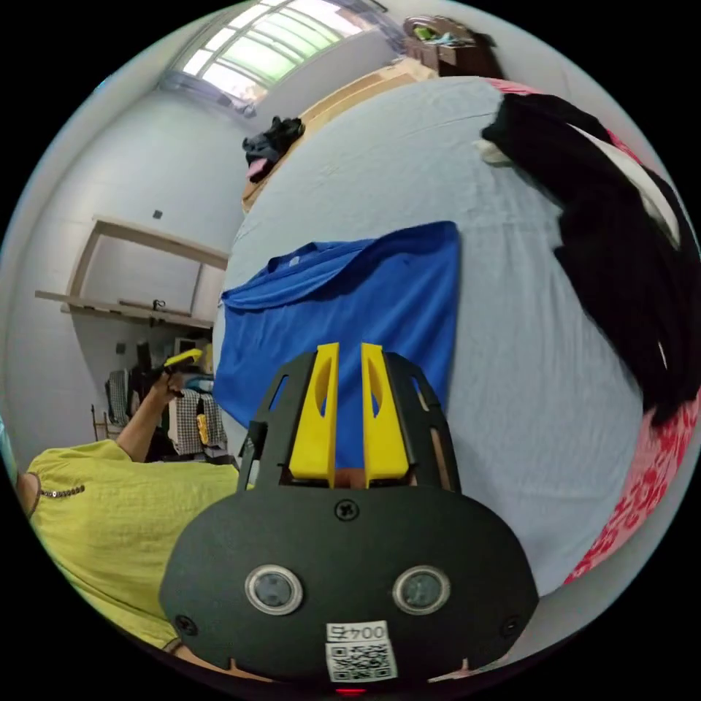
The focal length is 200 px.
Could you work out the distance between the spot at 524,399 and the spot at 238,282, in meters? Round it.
~0.72 meters

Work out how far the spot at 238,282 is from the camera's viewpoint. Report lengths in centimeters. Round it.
~56 centimeters

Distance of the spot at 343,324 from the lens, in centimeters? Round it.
~30 centimeters

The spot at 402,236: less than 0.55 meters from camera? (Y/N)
Y

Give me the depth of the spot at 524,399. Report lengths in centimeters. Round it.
~16 centimeters

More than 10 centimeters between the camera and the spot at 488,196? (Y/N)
Y

